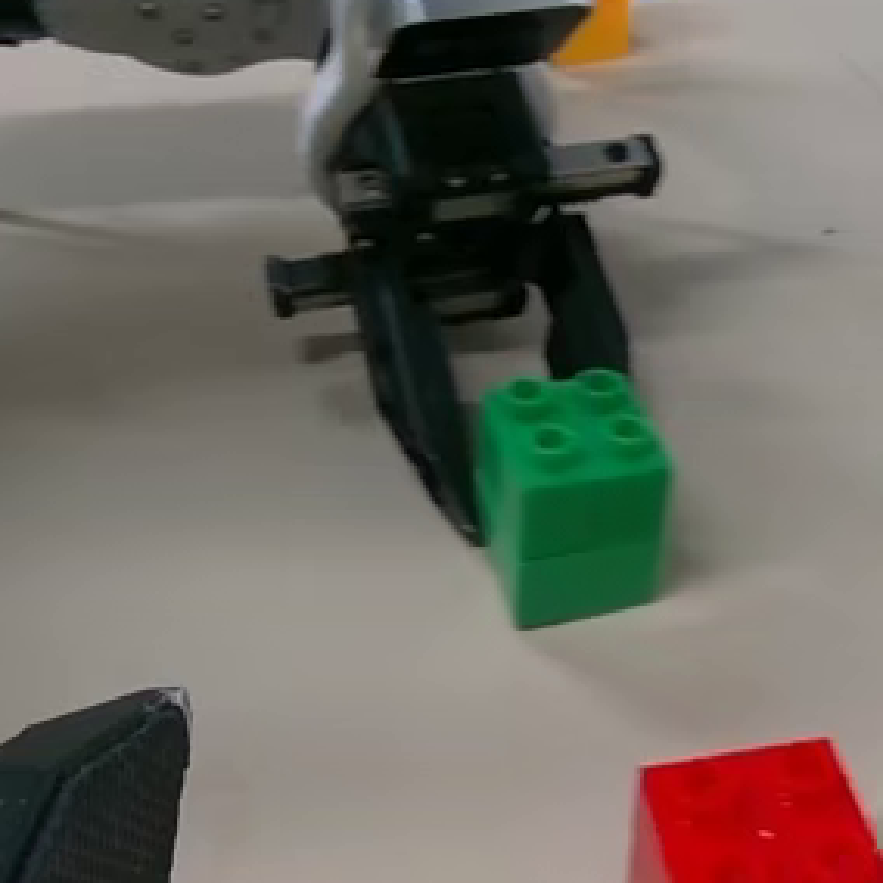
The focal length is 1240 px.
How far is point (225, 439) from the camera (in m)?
0.290
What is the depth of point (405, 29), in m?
0.225
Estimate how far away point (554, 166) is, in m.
0.275
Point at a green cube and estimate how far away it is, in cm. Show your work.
Position in the image: (573, 452)
Edge pixels: (563, 384), (583, 551)
Apparent size = √((583 − 563)² + (551 − 384)²) = 168 px
Physical size ≈ 3.1 cm
Depth = focal length × physical size ÷ apparent size = 1240 × 3.1 ÷ 168 = 22.9 cm
